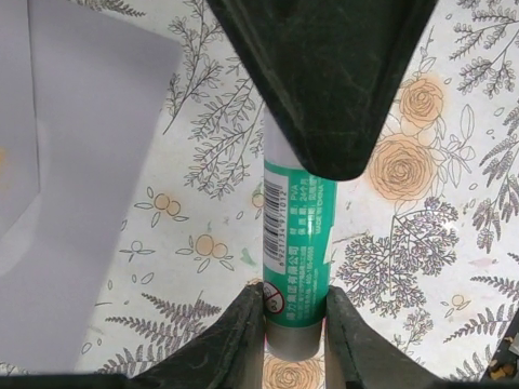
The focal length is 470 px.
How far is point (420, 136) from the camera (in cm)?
28.3
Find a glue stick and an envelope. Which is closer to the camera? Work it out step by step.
Glue stick: pixel (301, 193), depth ≈ 11.2 cm
Envelope: pixel (71, 70), depth ≈ 27.2 cm
Compare the depths: 11.2 < 27.2
Closer: glue stick
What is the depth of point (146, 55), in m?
0.273
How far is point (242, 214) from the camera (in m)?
0.284
